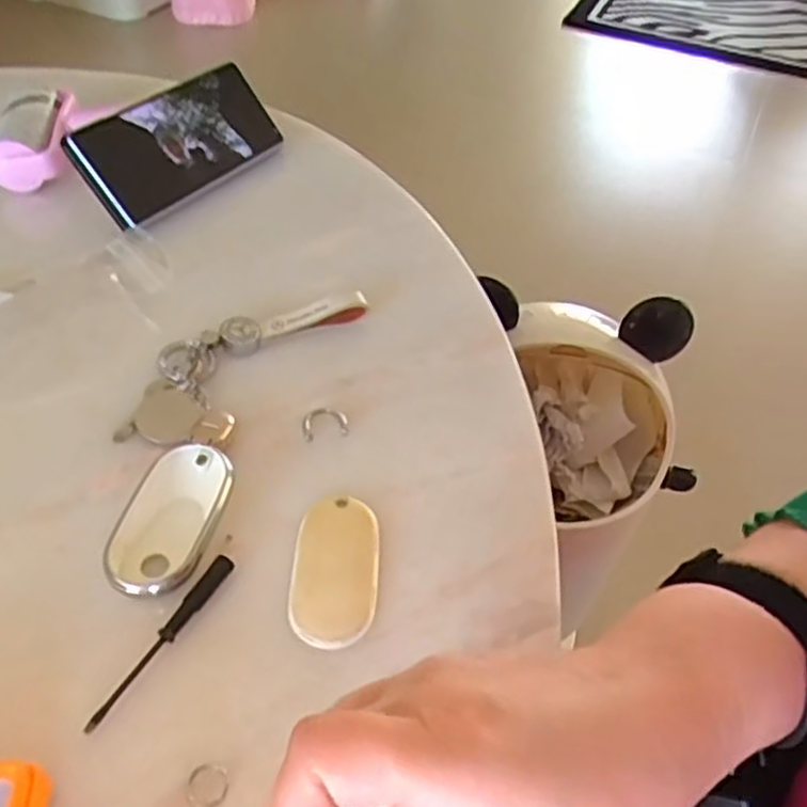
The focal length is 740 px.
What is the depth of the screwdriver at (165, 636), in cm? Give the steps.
Edge pixels: (229, 558), (89, 733)
Physical size across the line of sight ≈ 9.6 cm
Size in the image = √((229 - 89)² + (733 - 558)²) = 224 px
Distance = focal length × physical size / size in the image = 740 × 9.6 / 224 = 31.7 cm
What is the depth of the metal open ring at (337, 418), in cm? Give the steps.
Edge pixels: (301, 424), (348, 424)
Physical size across the line of sight ≈ 2.6 cm
Size in the image = 348 - 301 = 47 px
Distance = focal length × physical size / size in the image = 740 × 2.6 / 47 = 40.9 cm
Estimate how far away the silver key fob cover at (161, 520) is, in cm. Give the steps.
Edge pixels: (211, 446), (128, 595)
Physical size across the line of sight ≈ 8.2 cm
Size in the image = √((211 - 128)² + (595 - 446)²) = 171 px
Distance = focal length × physical size / size in the image = 740 × 8.2 / 171 = 35.5 cm
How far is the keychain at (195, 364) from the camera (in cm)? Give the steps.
Edge pixels: (113, 439), (364, 296)
Physical size across the line of sight ≈ 17.1 cm
Size in the image = √((364 - 113)² + (439 - 296)²) = 289 px
Distance = focal length × physical size / size in the image = 740 × 17.1 / 289 = 43.8 cm
